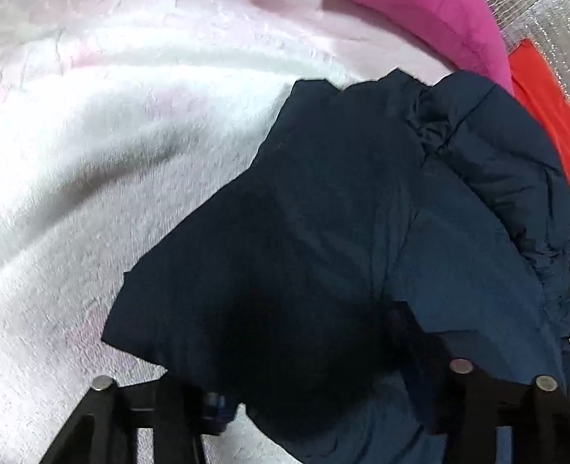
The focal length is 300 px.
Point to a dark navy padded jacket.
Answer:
(351, 248)

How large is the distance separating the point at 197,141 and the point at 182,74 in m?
0.063

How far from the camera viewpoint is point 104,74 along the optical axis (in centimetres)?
15.7

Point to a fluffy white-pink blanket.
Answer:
[50,129]

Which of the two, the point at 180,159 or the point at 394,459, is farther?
the point at 180,159

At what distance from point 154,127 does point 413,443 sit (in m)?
0.216

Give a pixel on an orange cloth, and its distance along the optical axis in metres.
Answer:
(549, 109), 0.516 metres

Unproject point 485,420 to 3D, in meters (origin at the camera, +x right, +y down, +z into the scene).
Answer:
(0.045, 0.045, 0.049)

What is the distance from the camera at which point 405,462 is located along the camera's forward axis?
0.102 metres

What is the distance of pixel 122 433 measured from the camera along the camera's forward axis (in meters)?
0.060

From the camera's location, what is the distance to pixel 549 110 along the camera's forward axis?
0.516 meters

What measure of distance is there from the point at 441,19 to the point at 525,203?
0.837 ft

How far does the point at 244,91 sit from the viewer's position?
21.1 cm

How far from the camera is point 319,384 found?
10.5 cm

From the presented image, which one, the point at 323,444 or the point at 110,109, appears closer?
the point at 323,444

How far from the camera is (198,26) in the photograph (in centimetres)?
22.4

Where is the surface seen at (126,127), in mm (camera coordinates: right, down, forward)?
(-94, -59, 152)

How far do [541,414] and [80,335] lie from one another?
0.165 metres

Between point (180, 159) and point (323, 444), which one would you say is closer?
point (323, 444)

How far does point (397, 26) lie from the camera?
0.339 m
